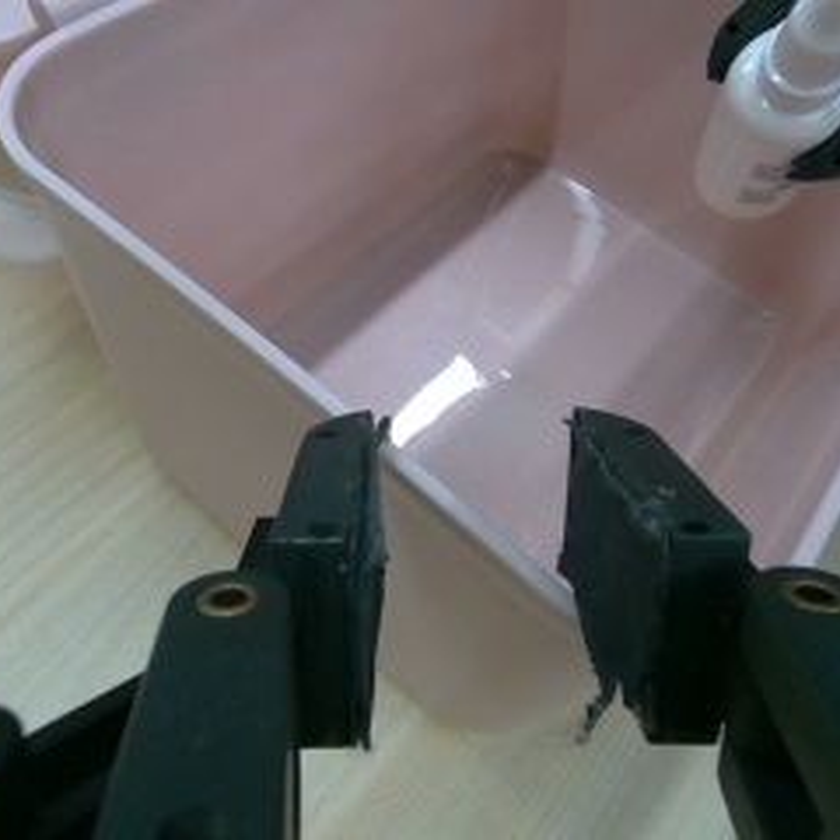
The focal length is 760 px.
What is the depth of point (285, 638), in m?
0.06
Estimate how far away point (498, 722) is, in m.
0.17
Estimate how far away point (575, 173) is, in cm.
31.6
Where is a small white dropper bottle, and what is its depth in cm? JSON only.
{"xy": [796, 75], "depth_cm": 16.9}
